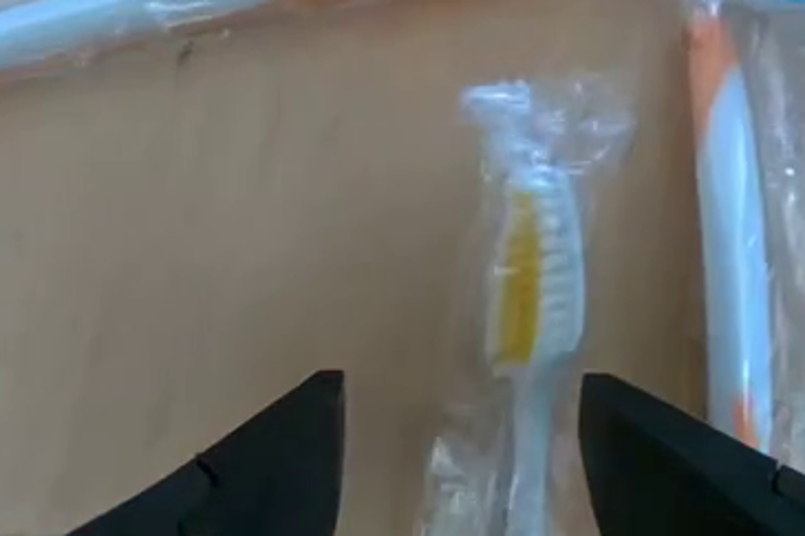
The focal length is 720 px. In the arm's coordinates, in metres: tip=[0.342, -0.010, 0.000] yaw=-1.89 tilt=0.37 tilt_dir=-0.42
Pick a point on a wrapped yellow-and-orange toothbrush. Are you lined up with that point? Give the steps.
Wrapped yellow-and-orange toothbrush: at (517, 316)
Spot straight below the gripper: (456, 397)
Gap right in the picture ≈ 0.010 m
Gap up in the picture ≈ 0.013 m
Picture right, in the arm's axes = (cos(yaw), sin(yaw)) = (cos(-1.89), sin(-1.89)) = (-0.314, -0.949)
Picture up, in the arm's axes = (-sin(yaw), cos(yaw)) = (0.949, -0.314)
Move = gap right * picture right + gap up * picture up = 0.010 * (-0.314, -0.949) + 0.013 * (0.949, -0.314) = (0.009, -0.014) m
Target = tip + move = (0.342, -0.010) + (0.009, -0.014) = (0.351, -0.024) m
Length of the move = sqrt(0.009^2 + (-0.014)^2) = 0.017 m
Lined up (within 0.02 m)? 0.017 < 0.02, so yes
